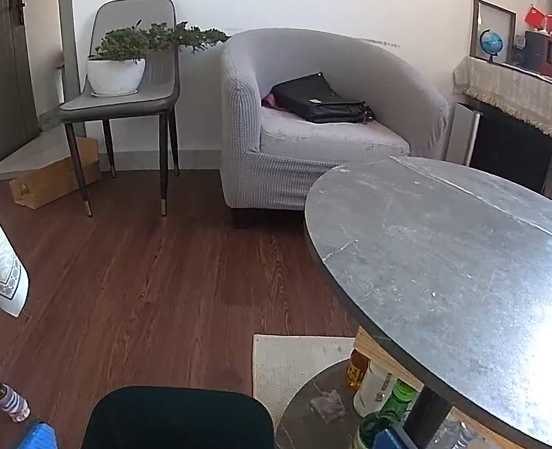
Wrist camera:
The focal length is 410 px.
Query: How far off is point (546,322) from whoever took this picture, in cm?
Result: It's about 25.8 cm away.
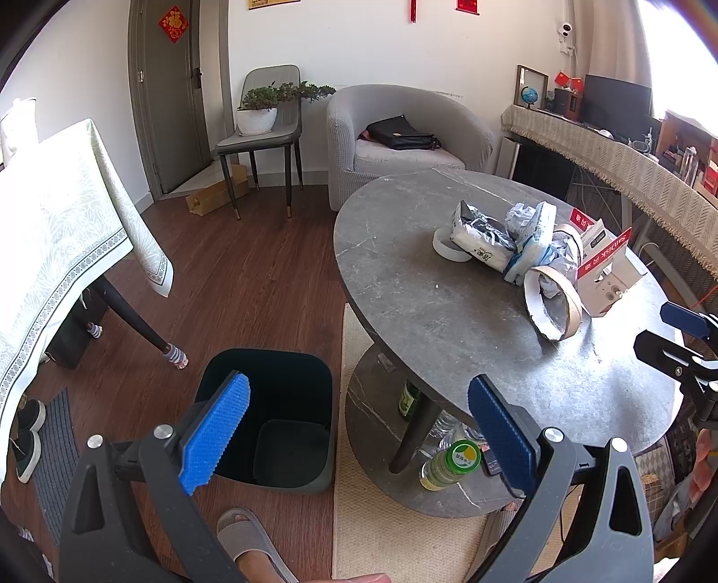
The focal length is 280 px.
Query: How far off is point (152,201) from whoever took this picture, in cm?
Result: It's about 169.4 cm away.
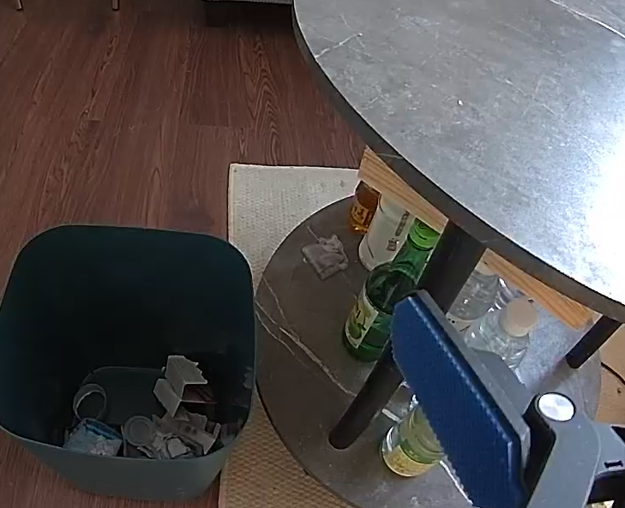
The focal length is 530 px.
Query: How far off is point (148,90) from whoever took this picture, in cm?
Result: It's about 104.2 cm away.
